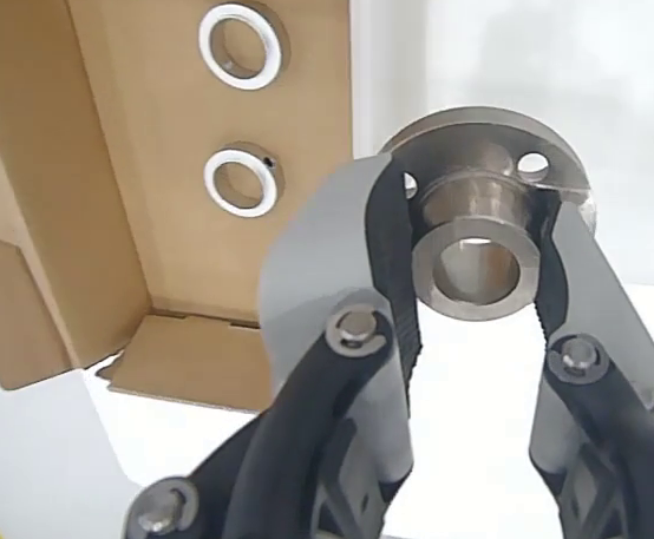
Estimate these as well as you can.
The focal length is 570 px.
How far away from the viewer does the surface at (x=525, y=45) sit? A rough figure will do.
roughly 0.29 m
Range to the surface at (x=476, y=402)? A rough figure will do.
roughly 0.46 m
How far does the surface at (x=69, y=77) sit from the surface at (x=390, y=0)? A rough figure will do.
roughly 0.23 m
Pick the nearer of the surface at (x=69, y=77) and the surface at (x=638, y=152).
the surface at (x=638, y=152)
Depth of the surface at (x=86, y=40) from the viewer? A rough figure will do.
roughly 0.38 m
